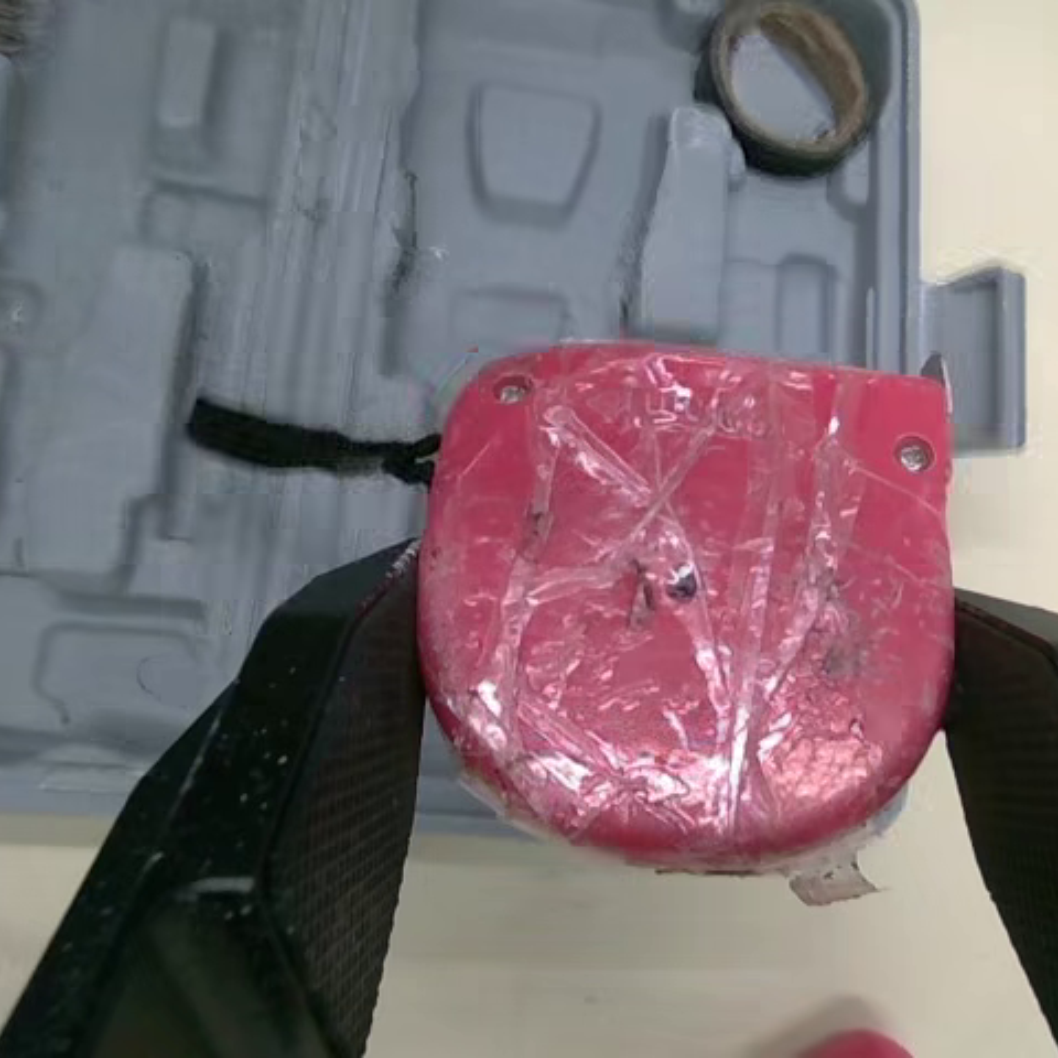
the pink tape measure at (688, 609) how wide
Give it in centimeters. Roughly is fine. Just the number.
6
